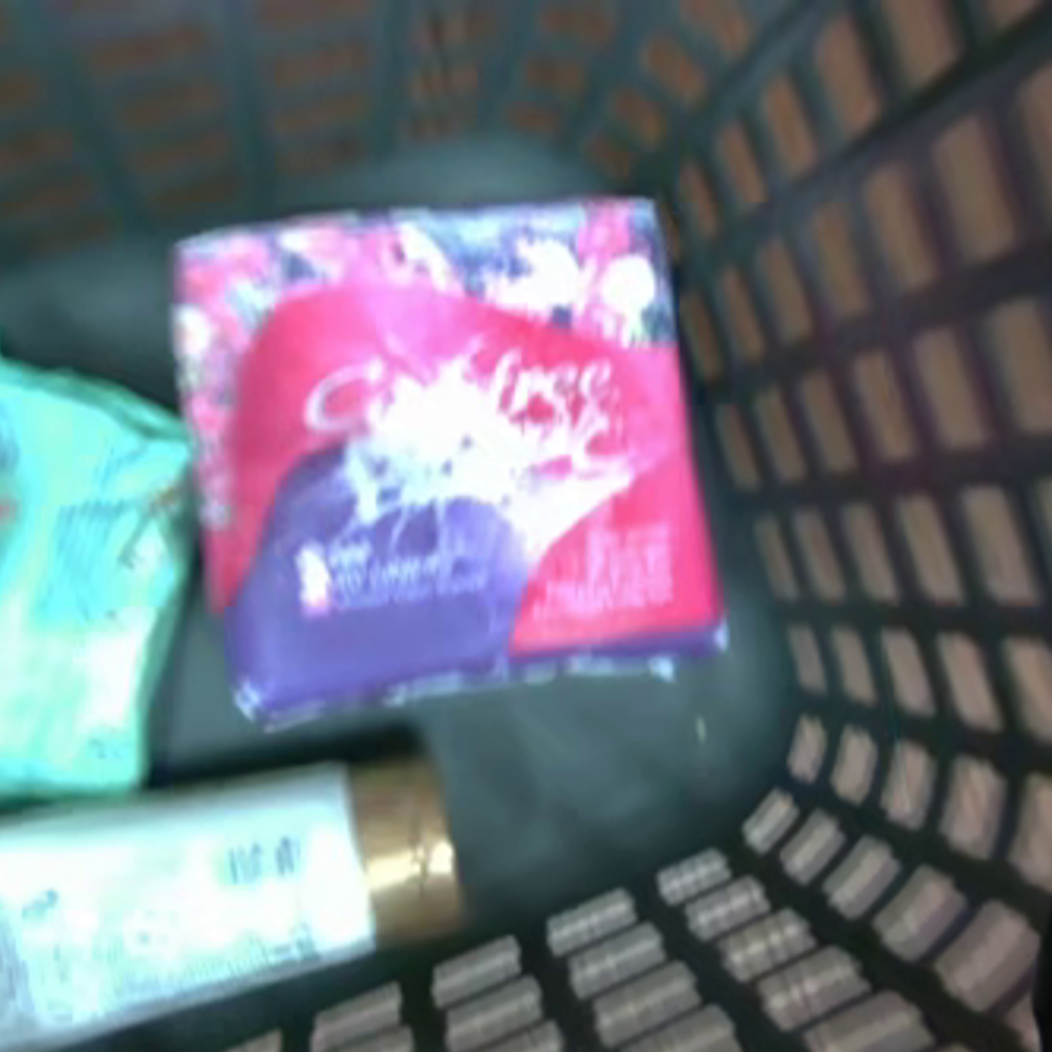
### If the arm is centered on the gold cap at pixel (396, 791) and needs to be centered on the packet at pixel (4, 712), does it move right or left in the camera view?
left

### If the arm must stay on the far side of the gold cap at pixel (396, 791) from the packet at pixel (4, 712), which side of the gold cap at pixel (396, 791) should it be on, left or right?
right

